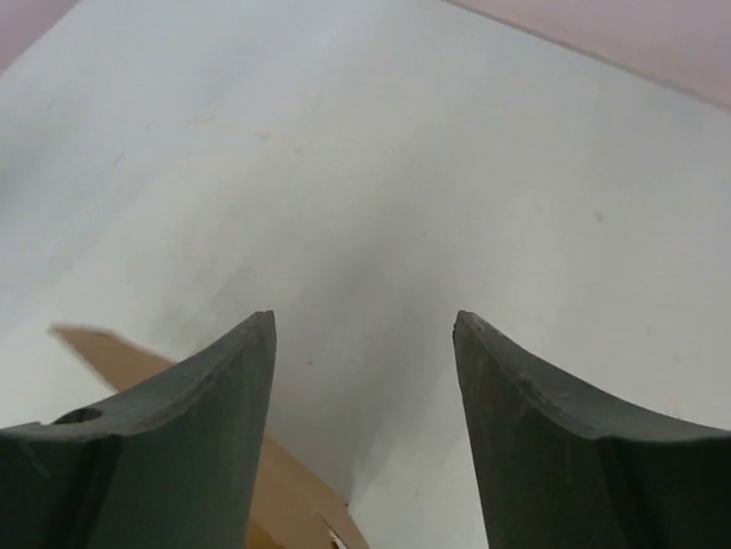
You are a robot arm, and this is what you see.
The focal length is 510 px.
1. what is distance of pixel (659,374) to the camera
Roughly 42.8cm.
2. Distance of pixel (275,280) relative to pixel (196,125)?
It's about 22.8cm.
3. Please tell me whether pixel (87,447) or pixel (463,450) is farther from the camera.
Pixel (463,450), I'd say.
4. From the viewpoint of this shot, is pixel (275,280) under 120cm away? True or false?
true
